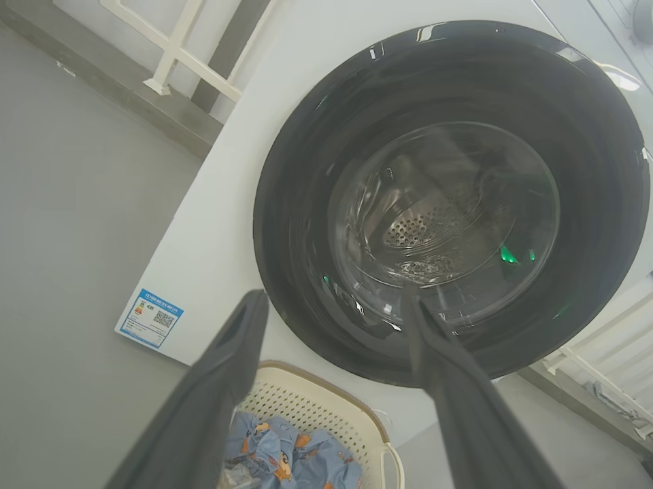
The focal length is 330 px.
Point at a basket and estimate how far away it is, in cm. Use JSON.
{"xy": [290, 394], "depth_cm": 59.1}
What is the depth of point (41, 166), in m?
0.708
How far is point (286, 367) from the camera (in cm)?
56.4
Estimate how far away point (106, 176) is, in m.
0.823
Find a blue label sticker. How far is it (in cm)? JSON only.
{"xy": [154, 314], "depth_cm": 51.5}
